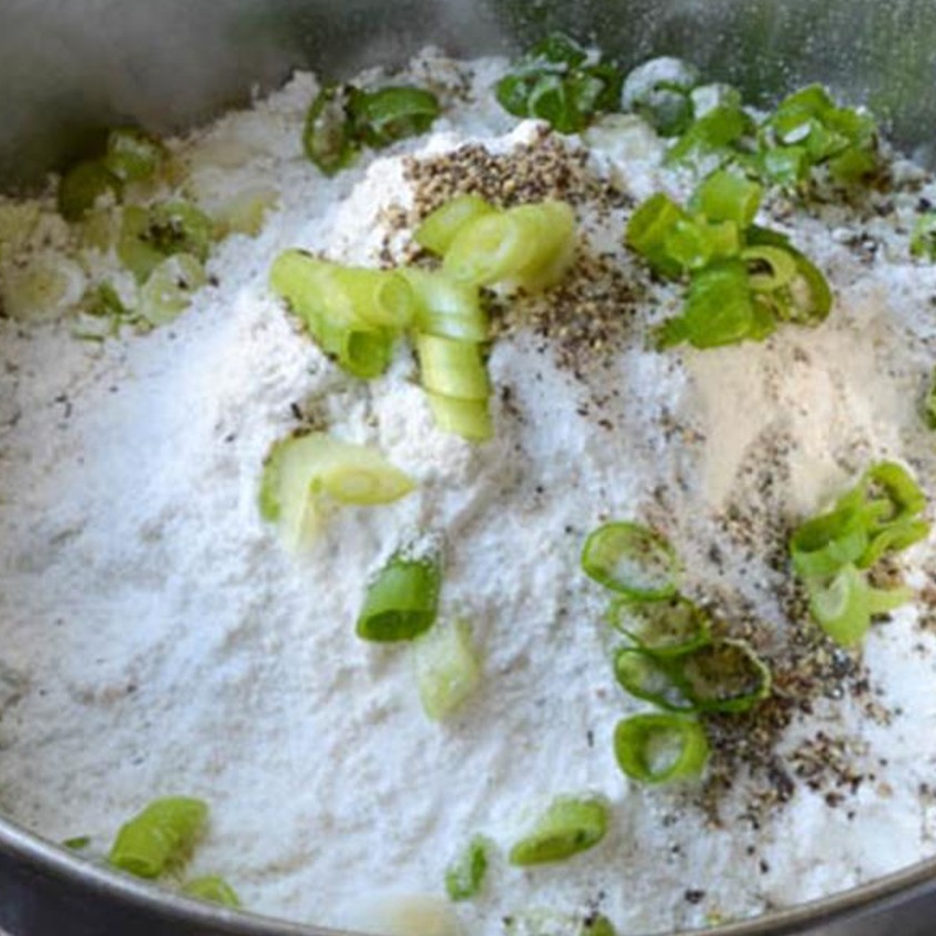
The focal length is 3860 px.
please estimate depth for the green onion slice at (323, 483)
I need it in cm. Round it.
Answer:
53cm
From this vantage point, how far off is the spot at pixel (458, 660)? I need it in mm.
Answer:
531mm
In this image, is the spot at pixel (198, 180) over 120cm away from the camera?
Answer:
no
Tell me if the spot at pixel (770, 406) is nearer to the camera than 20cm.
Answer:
no
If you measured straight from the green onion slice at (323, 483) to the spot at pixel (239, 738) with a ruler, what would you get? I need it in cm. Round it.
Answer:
4cm
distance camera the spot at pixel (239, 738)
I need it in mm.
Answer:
539mm
